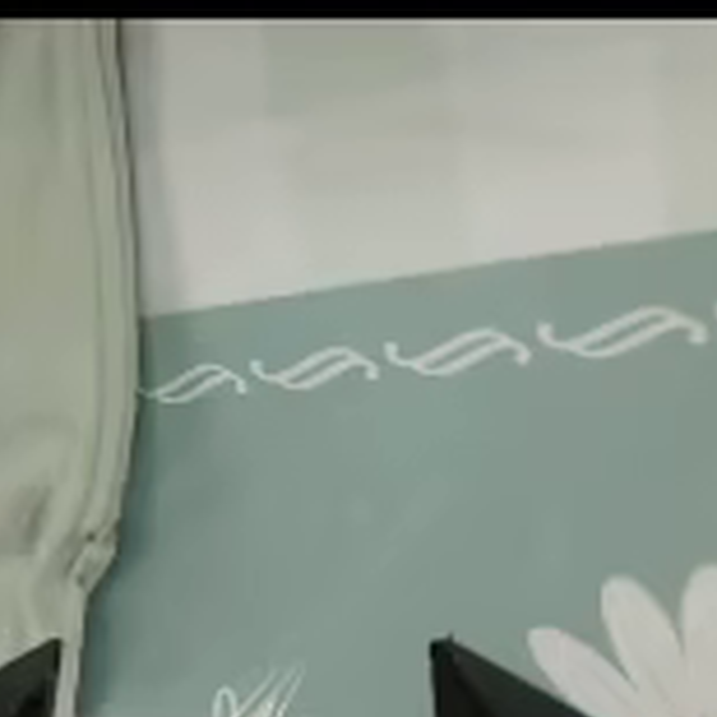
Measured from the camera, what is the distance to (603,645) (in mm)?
249

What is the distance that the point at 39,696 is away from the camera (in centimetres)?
16.8

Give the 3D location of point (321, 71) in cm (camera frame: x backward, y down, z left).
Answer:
(-24.3, -6.3, 0.9)

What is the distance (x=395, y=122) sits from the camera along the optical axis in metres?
0.240

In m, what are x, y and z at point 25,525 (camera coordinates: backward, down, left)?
(-0.296, 0.048, 0.096)

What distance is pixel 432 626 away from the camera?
26.5 centimetres

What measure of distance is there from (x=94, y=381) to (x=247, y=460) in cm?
4.7

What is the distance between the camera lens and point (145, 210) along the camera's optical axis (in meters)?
0.266

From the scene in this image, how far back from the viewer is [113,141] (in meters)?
0.264

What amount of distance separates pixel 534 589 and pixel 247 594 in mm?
78

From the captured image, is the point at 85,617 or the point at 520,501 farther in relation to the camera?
the point at 85,617

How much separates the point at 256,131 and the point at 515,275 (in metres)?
0.069

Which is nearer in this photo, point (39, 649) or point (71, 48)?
point (39, 649)

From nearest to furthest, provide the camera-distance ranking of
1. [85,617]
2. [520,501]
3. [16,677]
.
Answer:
[16,677], [520,501], [85,617]

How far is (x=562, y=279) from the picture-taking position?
9.26 inches

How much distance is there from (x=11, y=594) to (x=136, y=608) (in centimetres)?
4.1

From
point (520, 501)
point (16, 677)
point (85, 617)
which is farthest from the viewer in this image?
point (85, 617)

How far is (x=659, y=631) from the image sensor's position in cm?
24.3

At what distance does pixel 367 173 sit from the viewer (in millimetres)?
245

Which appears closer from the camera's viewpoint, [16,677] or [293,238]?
[16,677]

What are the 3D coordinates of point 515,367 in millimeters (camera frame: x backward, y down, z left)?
(-243, 2, -35)

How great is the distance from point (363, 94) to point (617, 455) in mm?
97
